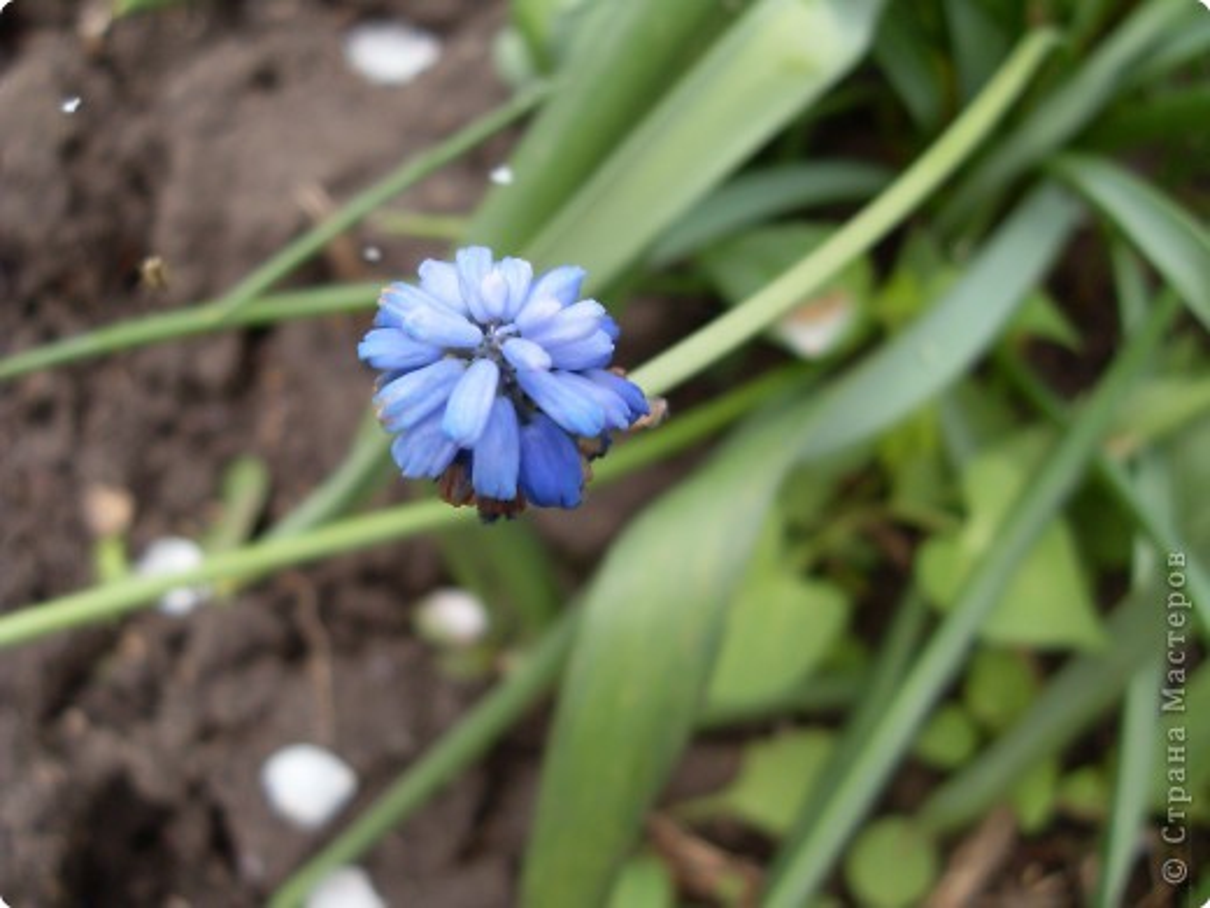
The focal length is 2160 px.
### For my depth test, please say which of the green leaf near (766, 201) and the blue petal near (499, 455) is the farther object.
the green leaf

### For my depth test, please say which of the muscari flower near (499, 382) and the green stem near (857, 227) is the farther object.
the green stem

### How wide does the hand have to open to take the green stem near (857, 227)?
0.4 cm

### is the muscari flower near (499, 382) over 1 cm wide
yep

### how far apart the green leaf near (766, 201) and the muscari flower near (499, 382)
11.4 cm

